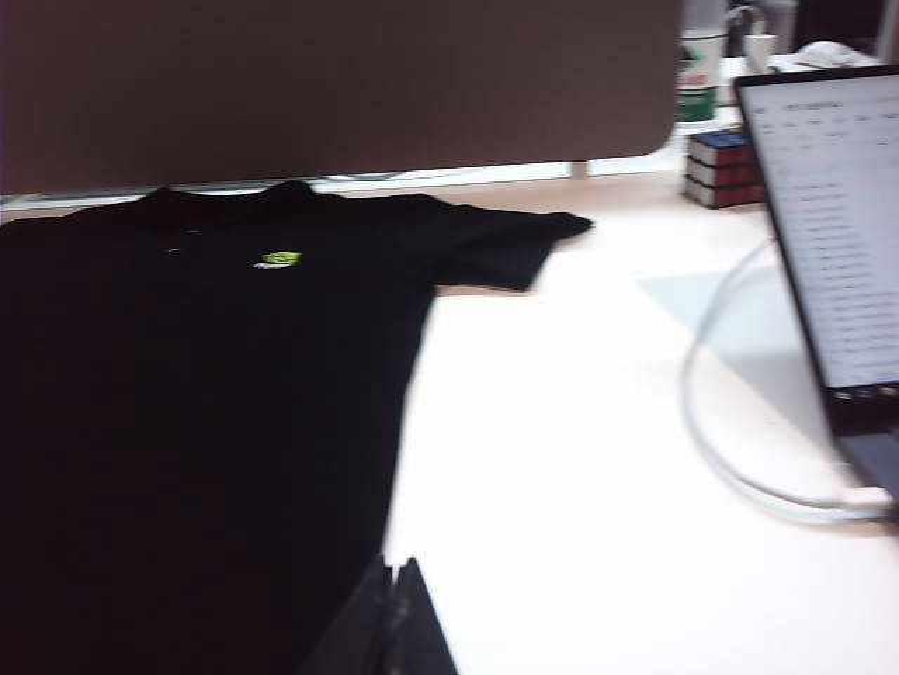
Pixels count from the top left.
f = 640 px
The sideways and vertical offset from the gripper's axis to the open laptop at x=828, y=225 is 19.0 cm to the right and 4.0 cm down.
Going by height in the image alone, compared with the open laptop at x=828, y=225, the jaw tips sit lower.
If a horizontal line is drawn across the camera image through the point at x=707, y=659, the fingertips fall above it.
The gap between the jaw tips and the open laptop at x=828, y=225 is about 31.3 cm.
